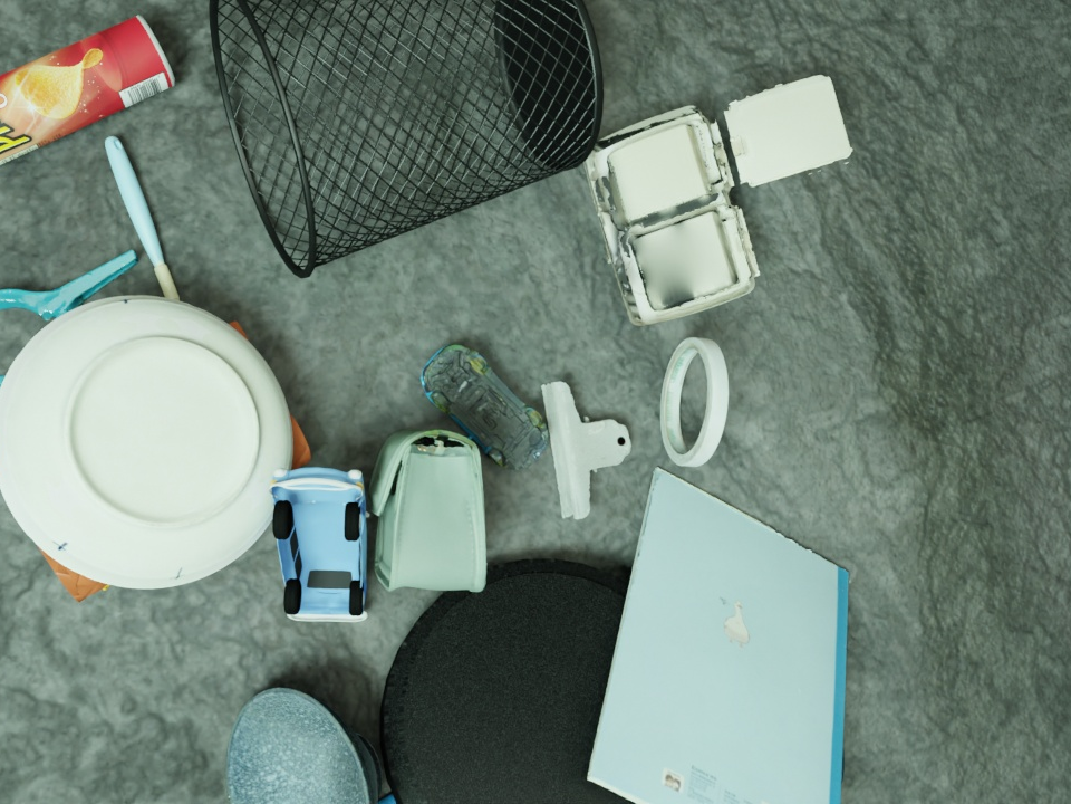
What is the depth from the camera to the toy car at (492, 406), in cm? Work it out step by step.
Edges: (432, 355), (537, 459)
Physical size across the line of sight ≈ 10.7 cm
Size in pixels = sqrt((537 - 432)^2 + (459 - 355)^2) = 148 px
Focal length ≈ 1020 px
Distance from the camera = focal length * physical size / size in pixels = 1020 * 10.7 / 148 = 73.7 cm
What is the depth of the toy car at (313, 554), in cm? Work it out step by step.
Edges: (319, 467), (319, 621)
Physical size across the line of sight ≈ 10.0 cm
Size in pixels = 621 - 467 = 154 px
Distance from the camera = focal length * physical size / size in pixels = 1020 * 10.0 / 154 = 66.2 cm
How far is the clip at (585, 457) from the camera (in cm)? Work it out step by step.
Edges: (559, 381), (580, 519)
Physical size across the line of sight ≈ 10.2 cm
Size in pixels = sqrt((580 - 559)^2 + (519 - 381)^2) = 140 px
Distance from the camera = focal length * physical size / size in pixels = 1020 * 10.2 / 140 = 74.3 cm
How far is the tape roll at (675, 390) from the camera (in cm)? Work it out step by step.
Edges: (699, 337), (690, 467)
Physical size across the line of sight ≈ 9.4 cm
Size in pixels = sqrt((699 - 690)^2 + (467 - 337)^2) = 130 px
Distance from the camera = focal length * physical size / size in pixels = 1020 * 9.4 / 130 = 73.8 cm
